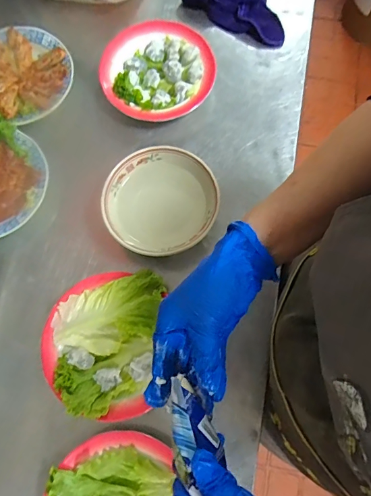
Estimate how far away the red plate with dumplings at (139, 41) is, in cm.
57.5
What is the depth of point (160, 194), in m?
0.50
